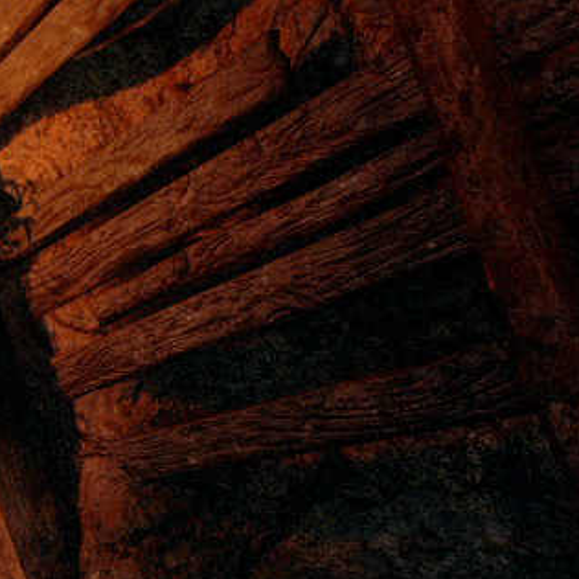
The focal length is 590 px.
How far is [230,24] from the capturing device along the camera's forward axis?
107 inches

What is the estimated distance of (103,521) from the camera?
2.82 metres

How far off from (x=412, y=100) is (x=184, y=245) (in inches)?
51.3

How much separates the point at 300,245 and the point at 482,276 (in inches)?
29.7

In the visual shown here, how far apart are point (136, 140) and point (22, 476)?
5.96 feet

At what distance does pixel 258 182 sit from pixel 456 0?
0.91 m

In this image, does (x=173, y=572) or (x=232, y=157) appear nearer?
(x=232, y=157)

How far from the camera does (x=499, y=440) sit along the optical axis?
2.55m

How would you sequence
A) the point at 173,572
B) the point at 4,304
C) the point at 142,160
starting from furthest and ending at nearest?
the point at 4,304, the point at 173,572, the point at 142,160

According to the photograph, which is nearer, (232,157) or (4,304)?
(232,157)

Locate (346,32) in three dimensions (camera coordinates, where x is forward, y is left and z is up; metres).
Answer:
(2.33, -0.19, 0.96)

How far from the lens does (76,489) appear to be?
3.04 m

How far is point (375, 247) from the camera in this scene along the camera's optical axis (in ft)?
7.20

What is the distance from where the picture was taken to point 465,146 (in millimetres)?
1764

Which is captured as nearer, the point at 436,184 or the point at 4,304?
the point at 436,184

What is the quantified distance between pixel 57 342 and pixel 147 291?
0.77 m

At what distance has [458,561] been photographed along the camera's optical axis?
2667 mm

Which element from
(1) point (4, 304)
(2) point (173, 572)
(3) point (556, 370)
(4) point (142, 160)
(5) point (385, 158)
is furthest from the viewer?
(1) point (4, 304)

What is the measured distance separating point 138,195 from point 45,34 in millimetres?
874

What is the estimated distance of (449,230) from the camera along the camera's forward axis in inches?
82.2

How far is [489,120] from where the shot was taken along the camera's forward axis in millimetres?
1751

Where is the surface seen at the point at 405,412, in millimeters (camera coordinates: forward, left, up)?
(2212, -396, -449)

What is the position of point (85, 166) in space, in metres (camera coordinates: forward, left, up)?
(2.72, 0.99, 0.59)
